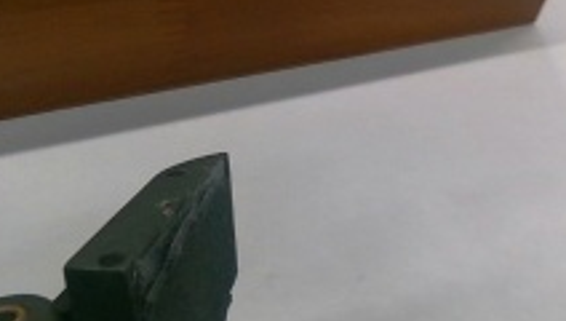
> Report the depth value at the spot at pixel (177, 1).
6.0 in, roughly.
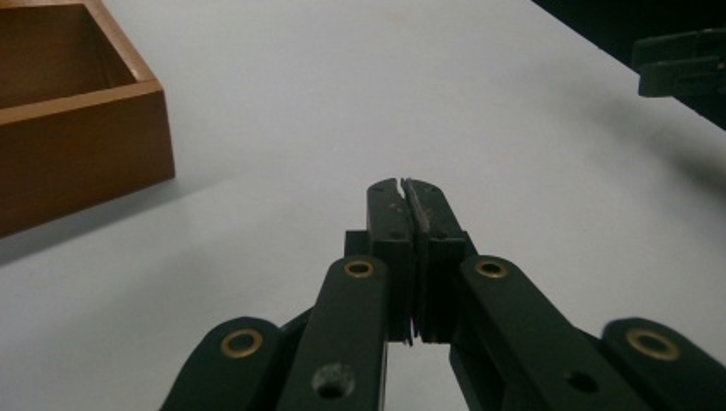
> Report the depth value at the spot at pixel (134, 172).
6.1 in, roughly.
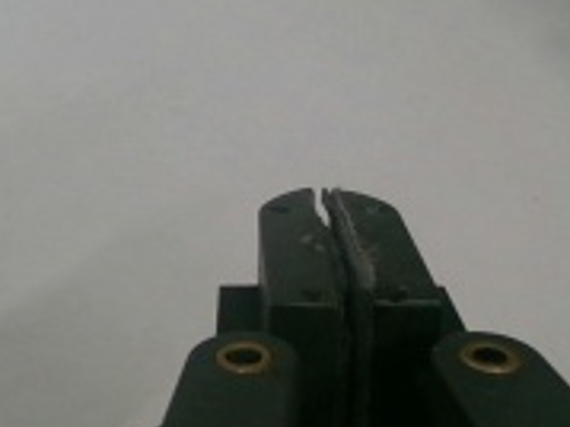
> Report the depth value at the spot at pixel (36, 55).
7.3 in, roughly.
